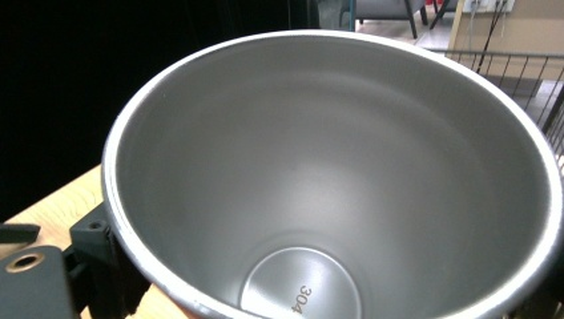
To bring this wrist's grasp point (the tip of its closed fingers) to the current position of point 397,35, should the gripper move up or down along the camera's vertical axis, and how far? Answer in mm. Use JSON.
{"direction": "up", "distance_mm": 1345}

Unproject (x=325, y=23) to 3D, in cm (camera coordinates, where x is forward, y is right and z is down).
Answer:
(157.7, 24.0, -74.5)

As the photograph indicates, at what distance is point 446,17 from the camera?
133.38 inches

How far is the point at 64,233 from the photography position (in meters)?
0.373

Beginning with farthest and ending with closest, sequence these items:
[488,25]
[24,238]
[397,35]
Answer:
1. [397,35]
2. [488,25]
3. [24,238]

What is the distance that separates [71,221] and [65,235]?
0.026 metres

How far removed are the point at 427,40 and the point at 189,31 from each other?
2.522 m

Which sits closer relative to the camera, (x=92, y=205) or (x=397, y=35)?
(x=92, y=205)

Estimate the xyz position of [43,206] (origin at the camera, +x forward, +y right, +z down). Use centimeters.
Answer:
(42.0, -34.9, 7.0)

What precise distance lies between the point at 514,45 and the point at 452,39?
23.5 cm

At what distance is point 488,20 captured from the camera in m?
1.201

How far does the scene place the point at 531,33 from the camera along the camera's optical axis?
117.3 cm

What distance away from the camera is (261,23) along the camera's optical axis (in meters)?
1.414

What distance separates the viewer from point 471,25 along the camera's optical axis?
123.6 centimetres

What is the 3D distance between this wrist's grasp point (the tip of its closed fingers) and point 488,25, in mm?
1512

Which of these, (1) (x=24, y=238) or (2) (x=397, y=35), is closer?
(1) (x=24, y=238)

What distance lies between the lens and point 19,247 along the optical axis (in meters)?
0.359

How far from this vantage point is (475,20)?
1220 mm

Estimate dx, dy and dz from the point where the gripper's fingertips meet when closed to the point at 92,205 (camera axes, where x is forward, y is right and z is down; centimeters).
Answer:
(29.7, -27.8, 5.9)

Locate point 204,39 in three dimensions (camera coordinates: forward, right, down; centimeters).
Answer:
(138.2, -37.0, -57.6)

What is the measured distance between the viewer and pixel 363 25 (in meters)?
3.553

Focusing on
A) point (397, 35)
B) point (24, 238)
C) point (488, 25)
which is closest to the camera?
point (24, 238)

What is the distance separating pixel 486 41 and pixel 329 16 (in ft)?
2.524

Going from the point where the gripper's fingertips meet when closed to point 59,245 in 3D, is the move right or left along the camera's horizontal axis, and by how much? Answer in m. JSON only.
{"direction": "left", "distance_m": 0.286}

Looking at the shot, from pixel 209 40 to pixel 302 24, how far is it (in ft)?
1.503

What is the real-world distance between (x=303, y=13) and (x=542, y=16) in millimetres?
951
